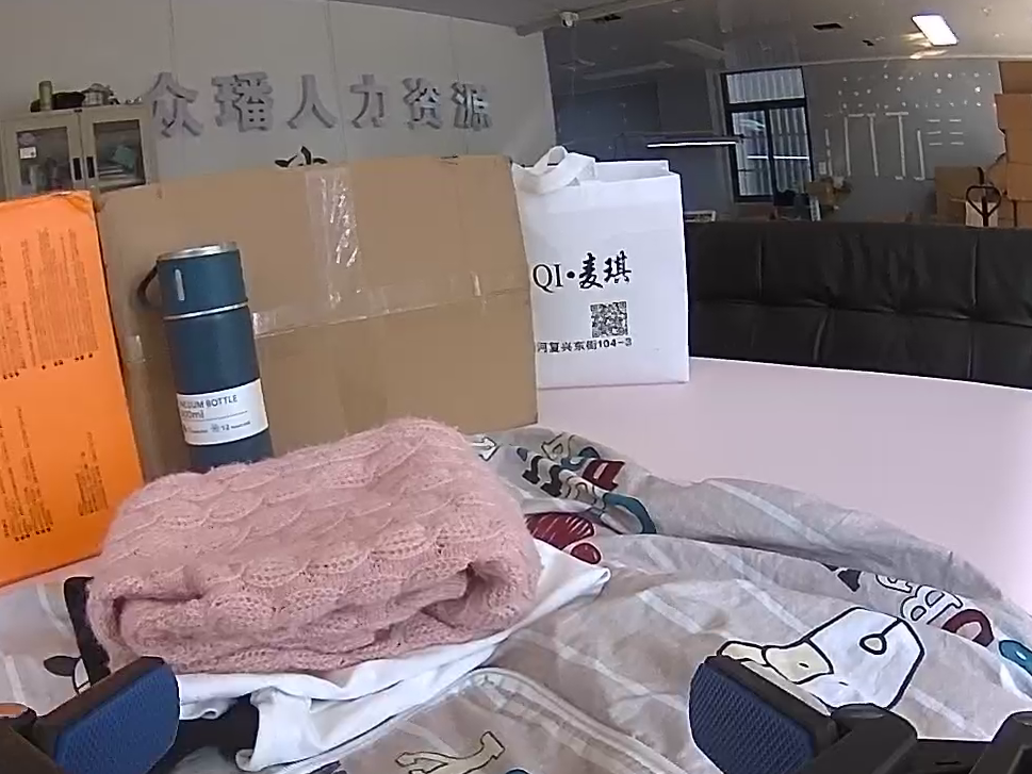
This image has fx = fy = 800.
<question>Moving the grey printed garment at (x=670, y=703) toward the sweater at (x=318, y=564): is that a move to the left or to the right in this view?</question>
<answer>Left.</answer>
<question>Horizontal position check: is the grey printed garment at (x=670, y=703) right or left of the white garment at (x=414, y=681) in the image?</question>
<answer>Right.</answer>
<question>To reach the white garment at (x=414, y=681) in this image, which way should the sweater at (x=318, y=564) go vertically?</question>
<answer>Down.</answer>
